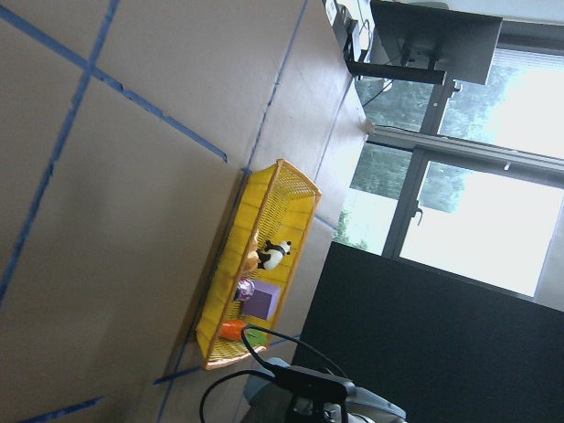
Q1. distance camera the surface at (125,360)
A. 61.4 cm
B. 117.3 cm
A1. A.

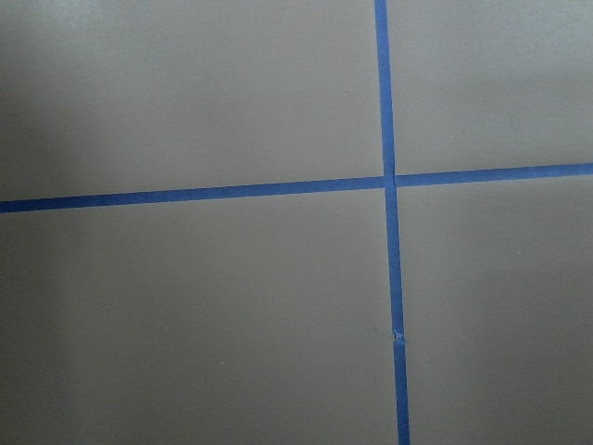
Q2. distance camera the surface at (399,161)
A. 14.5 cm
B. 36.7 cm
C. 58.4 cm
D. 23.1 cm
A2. B.

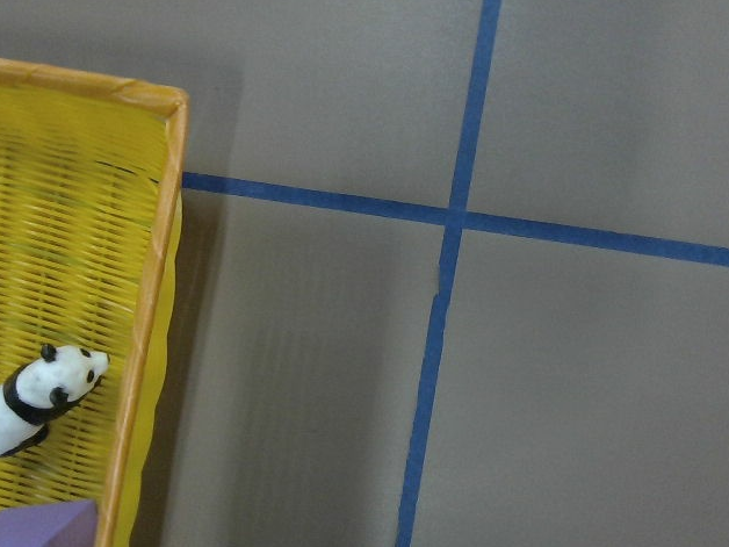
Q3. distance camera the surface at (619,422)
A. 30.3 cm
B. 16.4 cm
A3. A.

